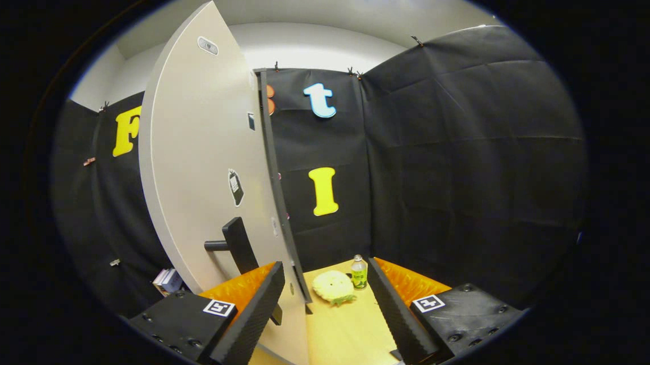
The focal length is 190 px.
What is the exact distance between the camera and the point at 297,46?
0.936 meters

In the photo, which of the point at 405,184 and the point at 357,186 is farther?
the point at 357,186

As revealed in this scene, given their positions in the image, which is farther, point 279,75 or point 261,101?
point 279,75

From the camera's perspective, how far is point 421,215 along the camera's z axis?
862 mm

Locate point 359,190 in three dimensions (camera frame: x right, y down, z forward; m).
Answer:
(0.209, 0.054, 1.129)

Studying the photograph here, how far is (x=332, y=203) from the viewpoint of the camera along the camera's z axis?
1.067 m

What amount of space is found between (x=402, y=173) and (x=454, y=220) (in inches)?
15.91

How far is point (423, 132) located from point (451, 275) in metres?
0.858

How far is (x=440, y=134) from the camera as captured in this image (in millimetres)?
701

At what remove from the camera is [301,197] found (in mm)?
991

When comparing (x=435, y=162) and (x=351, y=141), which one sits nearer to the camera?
(x=435, y=162)

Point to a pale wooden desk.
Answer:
[346,330]

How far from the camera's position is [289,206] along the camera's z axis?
0.967m

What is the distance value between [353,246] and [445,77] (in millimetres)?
1226

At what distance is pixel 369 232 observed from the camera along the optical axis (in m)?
1.178

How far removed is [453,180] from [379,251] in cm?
73.3

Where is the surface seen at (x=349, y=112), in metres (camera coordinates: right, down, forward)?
(0.157, -0.503, 1.081)

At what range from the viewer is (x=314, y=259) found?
41.00 inches
